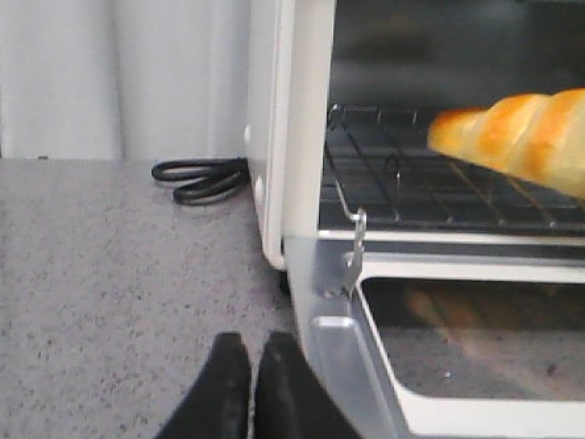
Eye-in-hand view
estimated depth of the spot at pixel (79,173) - 552 mm
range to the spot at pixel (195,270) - 395 mm
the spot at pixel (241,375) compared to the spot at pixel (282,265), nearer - the spot at pixel (241,375)
